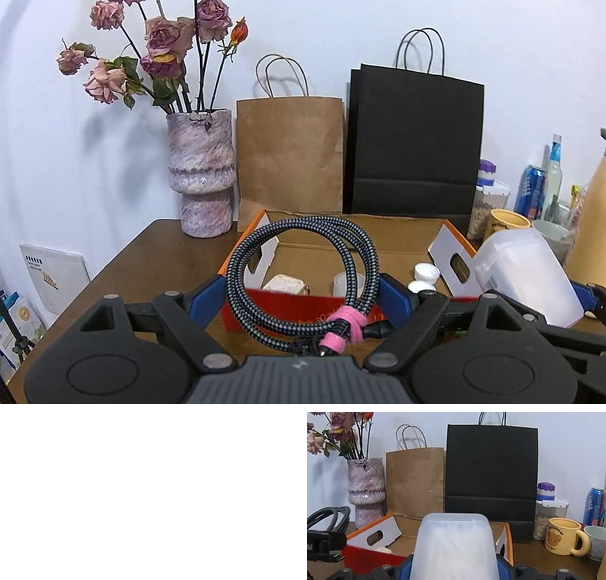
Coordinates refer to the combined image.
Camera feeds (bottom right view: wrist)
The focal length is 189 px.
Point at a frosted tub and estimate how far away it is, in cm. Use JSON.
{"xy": [454, 558], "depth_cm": 11.4}
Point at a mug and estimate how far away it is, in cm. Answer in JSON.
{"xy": [562, 539], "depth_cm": 41.9}
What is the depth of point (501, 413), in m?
0.541
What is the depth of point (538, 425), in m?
0.533
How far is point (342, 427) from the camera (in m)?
0.421
